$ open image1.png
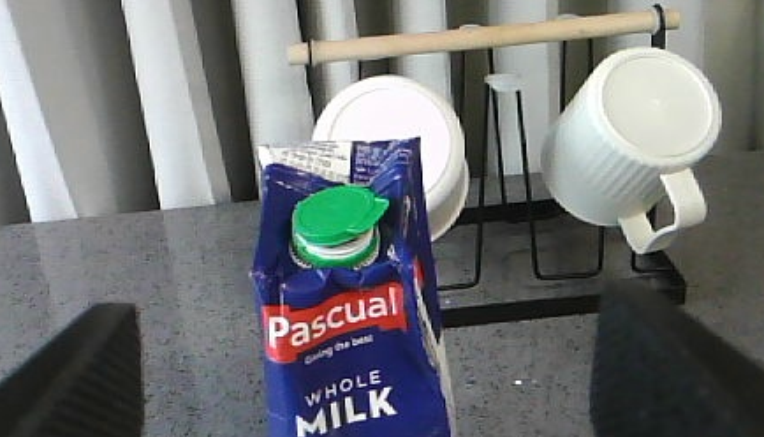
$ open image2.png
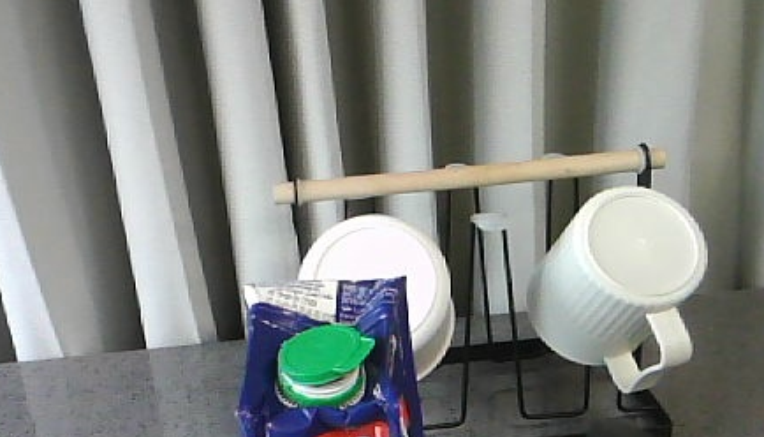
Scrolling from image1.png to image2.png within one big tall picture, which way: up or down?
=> up
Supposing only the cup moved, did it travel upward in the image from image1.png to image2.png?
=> no
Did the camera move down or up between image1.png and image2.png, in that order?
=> up
